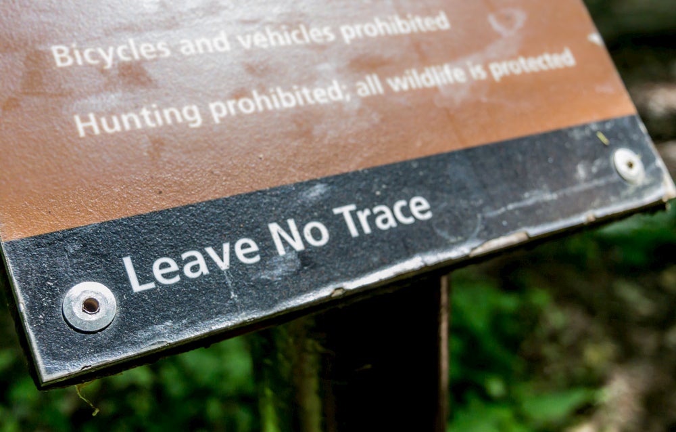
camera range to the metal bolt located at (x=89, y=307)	24.5 cm
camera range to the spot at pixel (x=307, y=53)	30.3 cm
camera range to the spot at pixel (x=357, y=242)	28.3 cm
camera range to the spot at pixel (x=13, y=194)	25.0 cm
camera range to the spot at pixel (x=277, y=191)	27.9 cm
